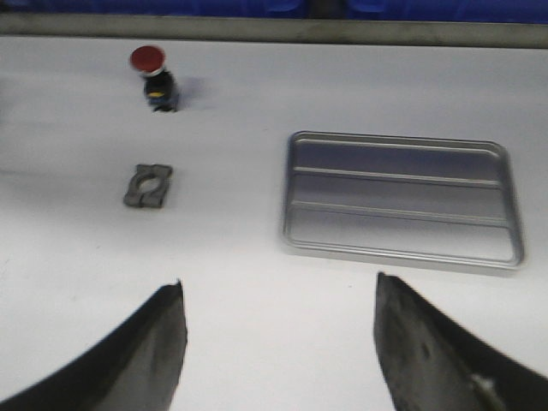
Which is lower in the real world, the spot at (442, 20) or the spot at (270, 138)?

The spot at (270, 138)

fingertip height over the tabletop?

11.0 inches

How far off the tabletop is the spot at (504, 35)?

0.7 inches

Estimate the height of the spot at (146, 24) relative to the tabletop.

0.7 inches

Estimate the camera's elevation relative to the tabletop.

15.6 inches

